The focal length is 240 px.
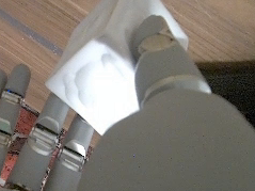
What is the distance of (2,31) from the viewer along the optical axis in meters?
0.38

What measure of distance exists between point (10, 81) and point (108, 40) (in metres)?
0.07

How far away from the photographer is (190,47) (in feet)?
0.96

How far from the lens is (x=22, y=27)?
352mm

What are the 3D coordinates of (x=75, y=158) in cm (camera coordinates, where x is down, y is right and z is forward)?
(3.4, -3.0, 13.7)

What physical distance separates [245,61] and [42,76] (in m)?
0.31

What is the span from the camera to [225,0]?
249 mm

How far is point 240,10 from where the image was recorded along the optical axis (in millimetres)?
252

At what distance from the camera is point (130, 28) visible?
0.407 feet

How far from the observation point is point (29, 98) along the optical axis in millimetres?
529

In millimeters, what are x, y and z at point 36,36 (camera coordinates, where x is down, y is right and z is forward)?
(-86, -138, 356)

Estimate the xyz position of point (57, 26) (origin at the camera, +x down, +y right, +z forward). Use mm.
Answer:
(-89, -95, 328)

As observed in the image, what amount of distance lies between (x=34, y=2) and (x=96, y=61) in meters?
0.24

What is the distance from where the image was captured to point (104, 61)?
0.384 ft

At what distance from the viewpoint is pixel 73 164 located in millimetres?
134
